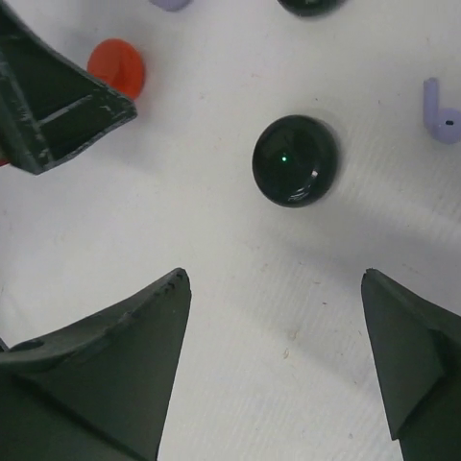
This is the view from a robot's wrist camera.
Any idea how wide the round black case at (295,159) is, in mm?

Looks like 46 millimeters.

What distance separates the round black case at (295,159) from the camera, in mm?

The depth is 190 millimeters.

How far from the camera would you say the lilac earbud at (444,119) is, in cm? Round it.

17 centimeters from the camera.

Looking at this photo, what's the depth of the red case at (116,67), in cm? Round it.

About 26 centimeters from the camera.

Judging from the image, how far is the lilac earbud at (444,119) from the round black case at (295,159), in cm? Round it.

7 centimeters

